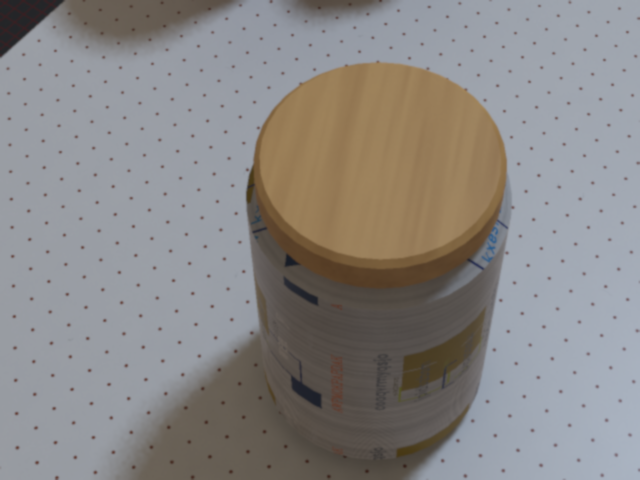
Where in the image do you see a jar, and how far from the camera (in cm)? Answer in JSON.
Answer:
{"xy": [377, 255], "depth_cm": 39.3}

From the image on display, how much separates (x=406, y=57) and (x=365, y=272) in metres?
0.23

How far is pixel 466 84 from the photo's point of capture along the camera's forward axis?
59.9 cm

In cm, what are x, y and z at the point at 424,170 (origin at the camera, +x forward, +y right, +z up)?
(40.9, 3.1, 2.1)

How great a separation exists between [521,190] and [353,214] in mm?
183

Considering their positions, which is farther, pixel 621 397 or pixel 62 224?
pixel 62 224

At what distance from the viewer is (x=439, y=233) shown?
39.7 cm

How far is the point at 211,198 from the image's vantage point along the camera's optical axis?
569mm

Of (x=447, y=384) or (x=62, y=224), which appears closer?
(x=447, y=384)

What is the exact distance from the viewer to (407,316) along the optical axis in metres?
0.41

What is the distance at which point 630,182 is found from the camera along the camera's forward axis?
22.44 inches

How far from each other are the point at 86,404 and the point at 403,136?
0.18 metres

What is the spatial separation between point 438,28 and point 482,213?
233mm

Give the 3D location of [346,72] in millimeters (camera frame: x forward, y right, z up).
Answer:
(430, 8, 52)

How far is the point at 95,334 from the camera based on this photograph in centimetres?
53.6

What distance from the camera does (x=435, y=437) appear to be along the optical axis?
1.634 ft

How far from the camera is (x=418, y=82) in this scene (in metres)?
0.43

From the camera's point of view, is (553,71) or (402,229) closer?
(402,229)
